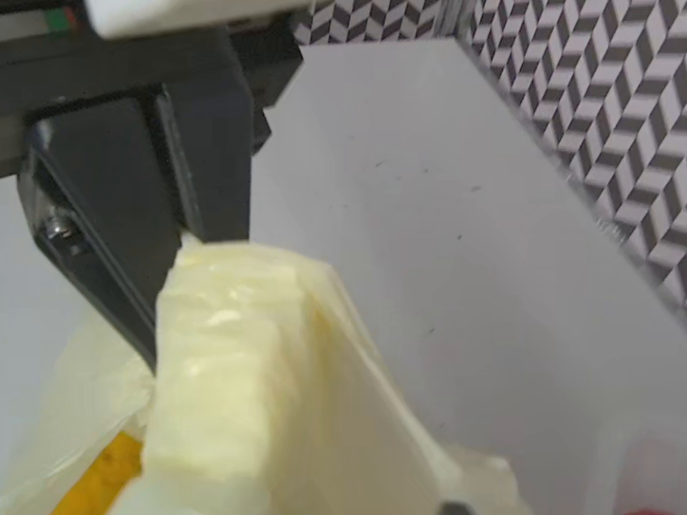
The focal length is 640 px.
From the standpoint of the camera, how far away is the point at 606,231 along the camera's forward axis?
0.639 m

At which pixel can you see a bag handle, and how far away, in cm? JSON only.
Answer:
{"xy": [230, 385], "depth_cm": 8.6}

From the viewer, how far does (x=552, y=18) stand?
26.42 inches

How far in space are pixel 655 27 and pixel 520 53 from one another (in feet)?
0.592

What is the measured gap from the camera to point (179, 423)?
0.083 m

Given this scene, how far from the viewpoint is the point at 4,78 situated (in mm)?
110

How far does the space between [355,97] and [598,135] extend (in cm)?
25.3

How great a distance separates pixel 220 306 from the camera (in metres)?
0.097

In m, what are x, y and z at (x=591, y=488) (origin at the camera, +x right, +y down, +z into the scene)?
(0.122, 0.106, 0.336)

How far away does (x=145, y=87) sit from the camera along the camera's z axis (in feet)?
0.407

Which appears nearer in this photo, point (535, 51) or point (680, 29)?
point (680, 29)

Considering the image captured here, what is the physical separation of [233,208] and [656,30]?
0.555m

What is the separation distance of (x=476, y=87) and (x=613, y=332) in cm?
32.8

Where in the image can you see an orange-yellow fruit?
(97,489)

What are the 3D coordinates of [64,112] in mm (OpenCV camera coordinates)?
(-53, -26, 117)

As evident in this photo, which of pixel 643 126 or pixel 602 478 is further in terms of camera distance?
pixel 643 126

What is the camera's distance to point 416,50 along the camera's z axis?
0.787 meters

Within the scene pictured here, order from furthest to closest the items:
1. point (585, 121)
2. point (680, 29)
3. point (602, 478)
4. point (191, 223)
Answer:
point (585, 121)
point (680, 29)
point (602, 478)
point (191, 223)

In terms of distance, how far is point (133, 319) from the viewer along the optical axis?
0.462 feet
